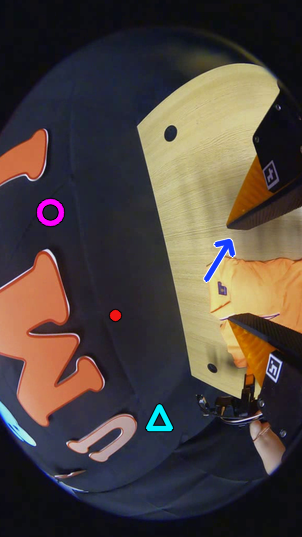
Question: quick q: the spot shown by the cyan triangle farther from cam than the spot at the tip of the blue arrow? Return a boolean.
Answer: True

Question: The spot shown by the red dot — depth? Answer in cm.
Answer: 38.9

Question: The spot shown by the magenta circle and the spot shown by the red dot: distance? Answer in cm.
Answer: 29.2

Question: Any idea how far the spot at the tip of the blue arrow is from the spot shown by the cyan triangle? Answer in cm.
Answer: 68.6

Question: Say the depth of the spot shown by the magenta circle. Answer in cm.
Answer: 26.0

